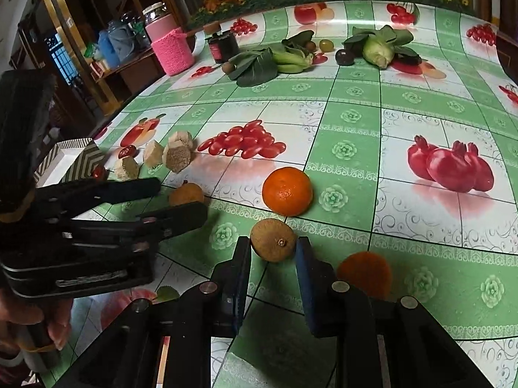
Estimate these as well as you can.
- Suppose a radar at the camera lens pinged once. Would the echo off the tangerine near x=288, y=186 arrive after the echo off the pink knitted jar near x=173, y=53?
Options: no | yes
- no
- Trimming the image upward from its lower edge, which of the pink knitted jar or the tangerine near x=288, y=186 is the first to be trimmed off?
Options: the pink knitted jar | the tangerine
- the tangerine
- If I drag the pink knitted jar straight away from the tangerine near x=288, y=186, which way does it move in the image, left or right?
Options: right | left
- left
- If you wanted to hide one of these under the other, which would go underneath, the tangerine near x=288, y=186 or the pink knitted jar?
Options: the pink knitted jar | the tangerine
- the tangerine
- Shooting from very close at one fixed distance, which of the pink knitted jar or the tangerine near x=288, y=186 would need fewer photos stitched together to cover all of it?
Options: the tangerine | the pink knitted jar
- the tangerine
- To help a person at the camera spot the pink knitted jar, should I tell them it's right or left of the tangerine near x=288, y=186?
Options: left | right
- left
